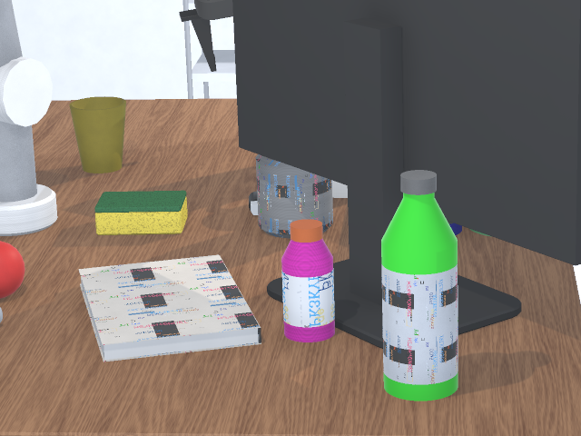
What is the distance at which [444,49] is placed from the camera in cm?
153.5

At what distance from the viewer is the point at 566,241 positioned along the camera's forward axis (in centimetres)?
145.5

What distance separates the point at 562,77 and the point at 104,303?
1.676ft

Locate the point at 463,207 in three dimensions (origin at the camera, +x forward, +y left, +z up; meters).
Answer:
(1.558, -0.157, 0.009)

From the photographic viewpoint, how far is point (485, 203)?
153.2cm

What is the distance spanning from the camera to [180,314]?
63.91 inches

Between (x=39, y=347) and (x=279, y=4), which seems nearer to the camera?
(x=39, y=347)

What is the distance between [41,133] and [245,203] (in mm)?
458

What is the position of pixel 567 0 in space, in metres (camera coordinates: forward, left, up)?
(1.395, -0.226, 0.177)

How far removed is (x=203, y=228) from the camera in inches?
75.97

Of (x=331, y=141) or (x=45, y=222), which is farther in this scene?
(x=45, y=222)

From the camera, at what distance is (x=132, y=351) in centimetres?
156.9

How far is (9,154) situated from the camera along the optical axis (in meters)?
1.916

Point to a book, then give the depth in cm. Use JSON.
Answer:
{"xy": [166, 308], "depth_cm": 164.1}

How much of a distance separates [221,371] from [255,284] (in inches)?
8.87

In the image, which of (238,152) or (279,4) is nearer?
(279,4)

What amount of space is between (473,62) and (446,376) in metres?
0.277

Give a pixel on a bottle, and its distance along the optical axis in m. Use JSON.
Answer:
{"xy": [419, 295], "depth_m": 1.427}

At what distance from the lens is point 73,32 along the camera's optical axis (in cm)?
480.9
